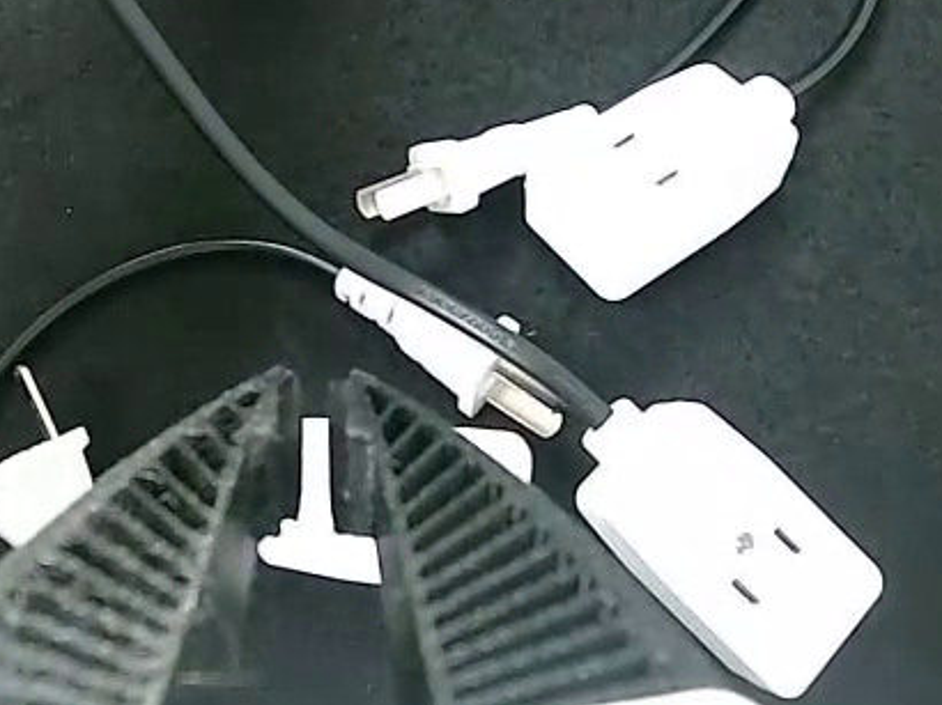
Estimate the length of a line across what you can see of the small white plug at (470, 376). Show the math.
Physical size ~ 4.7 cm
Opposite edges: (355, 273), (533, 433)
Size in the image = sqrt((533 - 355)**2 + (433 - 273)**2) = 239 px
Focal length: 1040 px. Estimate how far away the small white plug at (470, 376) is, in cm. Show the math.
Depth = focal length * physical size / size in the image = 1040 * 4.7 / 239 = 20.5 cm
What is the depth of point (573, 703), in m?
0.083
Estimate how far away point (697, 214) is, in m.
0.201
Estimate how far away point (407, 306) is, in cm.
20.5
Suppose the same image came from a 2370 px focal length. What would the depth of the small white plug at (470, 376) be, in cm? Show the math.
Depth = focal length * physical size / size in the image = 2370 * 4.7 / 239 = 46.6 cm
